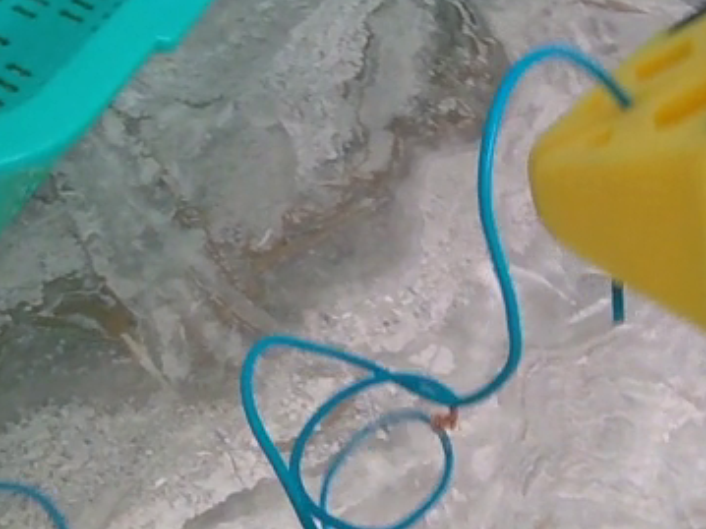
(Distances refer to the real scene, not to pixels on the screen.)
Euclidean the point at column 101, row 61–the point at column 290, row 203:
0.134m
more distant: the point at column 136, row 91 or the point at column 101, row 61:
The point at column 136, row 91
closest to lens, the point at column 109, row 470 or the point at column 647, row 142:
The point at column 647, row 142
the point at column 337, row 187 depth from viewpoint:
0.307m
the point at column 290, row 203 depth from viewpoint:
0.295m
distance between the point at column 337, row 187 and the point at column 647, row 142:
0.205m
